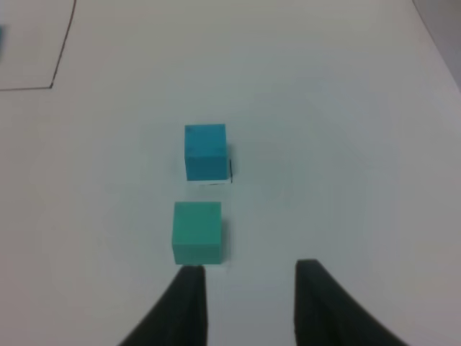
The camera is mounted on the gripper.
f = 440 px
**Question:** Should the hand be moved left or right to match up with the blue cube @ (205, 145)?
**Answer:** left

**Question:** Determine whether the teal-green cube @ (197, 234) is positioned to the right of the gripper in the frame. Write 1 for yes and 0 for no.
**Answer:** 0

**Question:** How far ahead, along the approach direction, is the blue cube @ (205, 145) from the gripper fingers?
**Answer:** around 294 mm

